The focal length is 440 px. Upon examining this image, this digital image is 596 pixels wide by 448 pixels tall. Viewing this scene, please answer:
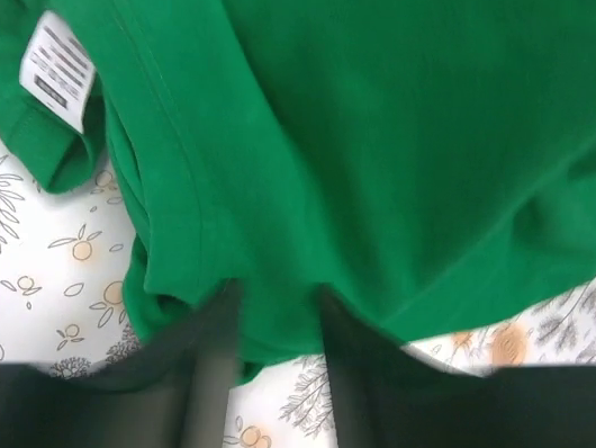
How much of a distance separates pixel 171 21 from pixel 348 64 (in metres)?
0.046

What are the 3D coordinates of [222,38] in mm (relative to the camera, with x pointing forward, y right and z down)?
(112, -19, -47)

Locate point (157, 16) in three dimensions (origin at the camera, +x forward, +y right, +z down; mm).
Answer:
(111, -35, -53)

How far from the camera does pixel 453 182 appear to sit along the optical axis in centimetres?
12.2

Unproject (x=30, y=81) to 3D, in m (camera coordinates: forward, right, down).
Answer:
(0.152, -0.094, -0.050)

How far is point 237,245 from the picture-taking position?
0.142 metres

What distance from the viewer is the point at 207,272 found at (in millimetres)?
149

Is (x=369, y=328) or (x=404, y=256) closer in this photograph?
(x=369, y=328)

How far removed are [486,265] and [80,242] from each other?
0.197 m

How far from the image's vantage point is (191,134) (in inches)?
4.93

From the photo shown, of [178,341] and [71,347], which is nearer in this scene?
[178,341]

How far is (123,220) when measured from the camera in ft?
0.655

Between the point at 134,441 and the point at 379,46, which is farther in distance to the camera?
the point at 379,46

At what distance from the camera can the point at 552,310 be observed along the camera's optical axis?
29.0 centimetres

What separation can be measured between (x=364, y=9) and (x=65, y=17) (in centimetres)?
8.6

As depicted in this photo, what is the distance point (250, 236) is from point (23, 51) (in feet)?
0.374

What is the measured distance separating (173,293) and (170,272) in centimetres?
1.1

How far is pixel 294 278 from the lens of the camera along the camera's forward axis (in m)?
0.144

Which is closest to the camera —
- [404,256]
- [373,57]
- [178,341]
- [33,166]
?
[178,341]

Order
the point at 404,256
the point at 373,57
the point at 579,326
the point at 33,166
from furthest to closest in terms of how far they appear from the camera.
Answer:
1. the point at 579,326
2. the point at 33,166
3. the point at 404,256
4. the point at 373,57

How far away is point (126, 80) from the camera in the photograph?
12.6 cm

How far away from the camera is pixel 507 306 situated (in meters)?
0.254

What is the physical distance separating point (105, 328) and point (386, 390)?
16.7 cm
